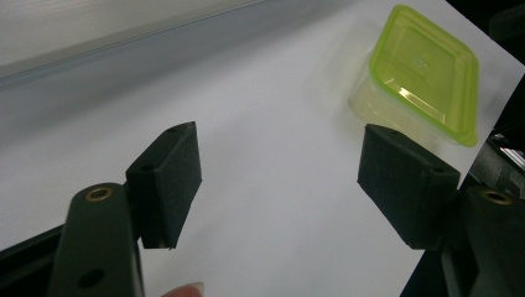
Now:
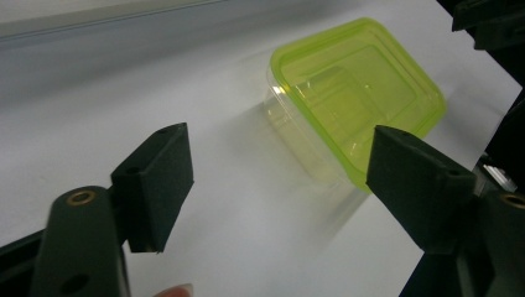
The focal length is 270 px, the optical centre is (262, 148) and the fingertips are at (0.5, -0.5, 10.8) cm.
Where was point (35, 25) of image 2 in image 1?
[54, 56]
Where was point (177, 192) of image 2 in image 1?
[187, 189]
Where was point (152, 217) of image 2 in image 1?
[165, 213]
